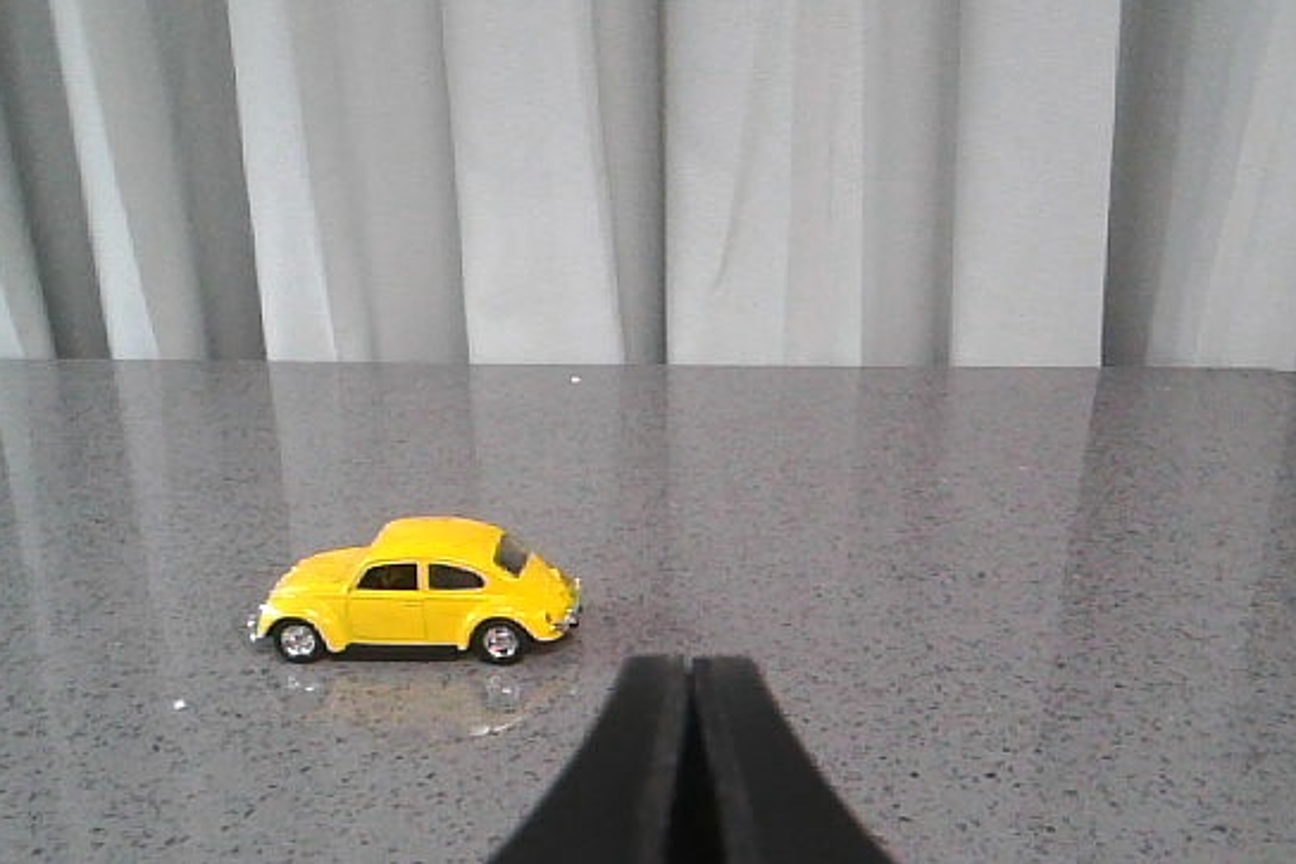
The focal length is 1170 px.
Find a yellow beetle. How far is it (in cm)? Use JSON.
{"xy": [453, 581], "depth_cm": 39.2}
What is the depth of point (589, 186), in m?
0.72
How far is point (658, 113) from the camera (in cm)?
72.2
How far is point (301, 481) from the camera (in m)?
0.56
